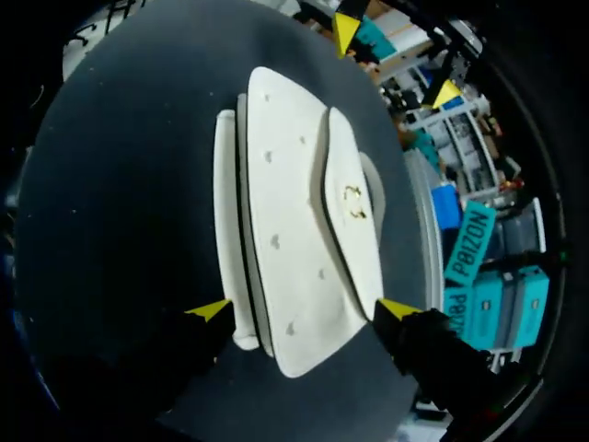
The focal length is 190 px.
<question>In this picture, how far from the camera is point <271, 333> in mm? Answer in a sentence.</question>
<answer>Point <271, 333> has a depth from the camera of 82 millimetres.</answer>
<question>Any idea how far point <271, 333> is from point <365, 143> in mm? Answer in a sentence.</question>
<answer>The segment joining point <271, 333> and point <365, 143> has a length of 337 millimetres.</answer>
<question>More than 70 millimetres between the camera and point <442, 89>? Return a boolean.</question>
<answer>True</answer>
